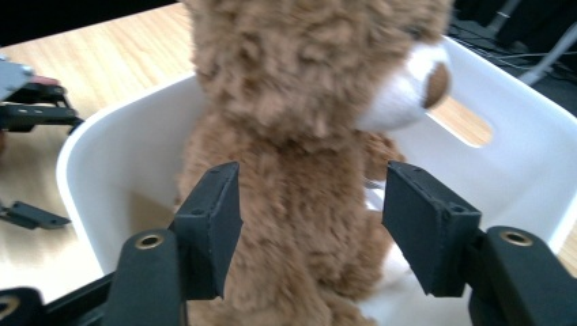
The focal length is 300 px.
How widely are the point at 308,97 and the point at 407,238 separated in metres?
0.060

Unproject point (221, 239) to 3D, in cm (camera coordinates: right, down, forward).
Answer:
(-1.7, 2.0, 7.6)

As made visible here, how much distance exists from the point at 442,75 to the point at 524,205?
13.5 centimetres

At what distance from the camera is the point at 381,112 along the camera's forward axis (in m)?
0.124

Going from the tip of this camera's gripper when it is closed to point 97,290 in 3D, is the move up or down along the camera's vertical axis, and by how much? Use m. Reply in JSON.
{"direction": "down", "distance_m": 0.020}

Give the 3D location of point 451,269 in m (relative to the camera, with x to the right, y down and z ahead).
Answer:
(0.040, 0.026, 0.071)

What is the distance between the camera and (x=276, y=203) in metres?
0.135

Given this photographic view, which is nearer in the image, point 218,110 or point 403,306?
point 218,110

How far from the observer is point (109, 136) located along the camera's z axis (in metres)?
0.146

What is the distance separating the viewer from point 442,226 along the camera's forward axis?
2.75 inches

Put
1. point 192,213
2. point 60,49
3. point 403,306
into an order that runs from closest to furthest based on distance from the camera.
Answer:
point 192,213 < point 403,306 < point 60,49

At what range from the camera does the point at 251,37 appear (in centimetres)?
10.8

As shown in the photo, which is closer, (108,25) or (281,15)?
(281,15)

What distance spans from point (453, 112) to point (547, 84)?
172.8 cm

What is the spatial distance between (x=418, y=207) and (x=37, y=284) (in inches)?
11.31

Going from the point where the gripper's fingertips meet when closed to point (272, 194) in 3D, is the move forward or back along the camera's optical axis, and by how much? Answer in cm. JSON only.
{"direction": "forward", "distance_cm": 2.2}

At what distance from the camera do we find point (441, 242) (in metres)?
0.070

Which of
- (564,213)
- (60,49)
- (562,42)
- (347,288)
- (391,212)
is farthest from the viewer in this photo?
(562,42)

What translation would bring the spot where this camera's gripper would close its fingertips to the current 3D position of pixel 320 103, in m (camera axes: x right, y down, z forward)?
(0.004, -0.029, 0.003)

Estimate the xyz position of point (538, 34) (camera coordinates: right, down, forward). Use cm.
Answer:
(142.2, -73.0, 167.1)

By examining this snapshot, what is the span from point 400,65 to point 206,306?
124 millimetres

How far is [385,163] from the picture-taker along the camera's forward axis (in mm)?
228

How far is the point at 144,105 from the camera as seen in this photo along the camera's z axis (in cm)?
15.2

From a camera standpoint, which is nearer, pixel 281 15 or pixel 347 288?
pixel 281 15

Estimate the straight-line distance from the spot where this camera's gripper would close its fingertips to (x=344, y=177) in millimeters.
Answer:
51

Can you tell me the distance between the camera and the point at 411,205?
83 mm

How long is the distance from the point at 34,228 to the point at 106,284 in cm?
23.7
